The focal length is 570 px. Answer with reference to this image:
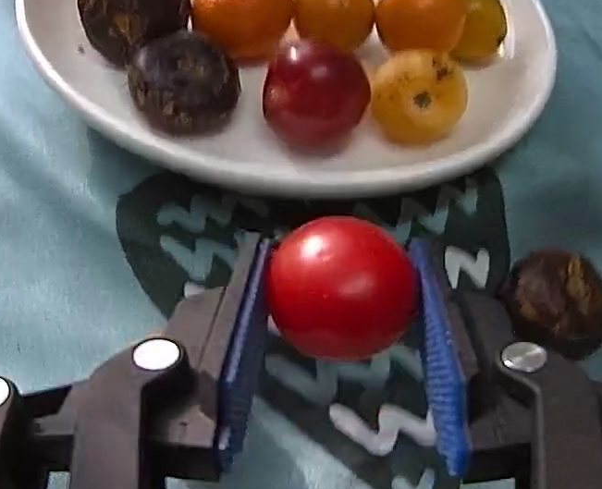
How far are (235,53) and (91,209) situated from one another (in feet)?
0.300

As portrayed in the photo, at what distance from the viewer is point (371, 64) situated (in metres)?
0.249

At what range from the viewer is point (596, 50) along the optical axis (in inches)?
11.38

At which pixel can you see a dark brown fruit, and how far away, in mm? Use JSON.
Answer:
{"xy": [558, 304], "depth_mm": 176}

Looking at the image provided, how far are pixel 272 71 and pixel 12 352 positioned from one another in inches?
5.20

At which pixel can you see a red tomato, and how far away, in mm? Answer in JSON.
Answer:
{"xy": [343, 287], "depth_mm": 108}

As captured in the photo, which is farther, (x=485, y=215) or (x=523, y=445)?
(x=485, y=215)

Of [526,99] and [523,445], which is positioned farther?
[526,99]

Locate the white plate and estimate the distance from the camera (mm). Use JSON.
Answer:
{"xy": [533, 91], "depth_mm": 218}

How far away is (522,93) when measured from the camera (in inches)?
8.81

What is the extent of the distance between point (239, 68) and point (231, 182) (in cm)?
8.1

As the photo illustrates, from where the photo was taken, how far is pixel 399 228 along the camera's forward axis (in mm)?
212

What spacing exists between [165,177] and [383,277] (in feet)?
0.399

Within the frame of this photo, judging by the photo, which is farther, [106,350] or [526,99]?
[526,99]

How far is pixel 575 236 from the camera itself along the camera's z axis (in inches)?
8.53

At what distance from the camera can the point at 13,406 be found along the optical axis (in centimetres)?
7.3

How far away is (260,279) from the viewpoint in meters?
0.109

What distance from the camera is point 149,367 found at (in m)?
0.082

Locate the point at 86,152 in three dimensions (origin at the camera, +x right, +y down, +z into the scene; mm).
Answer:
(-81, -31, 203)

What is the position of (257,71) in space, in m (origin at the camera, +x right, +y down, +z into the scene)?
(-0.019, -0.074, 0.236)
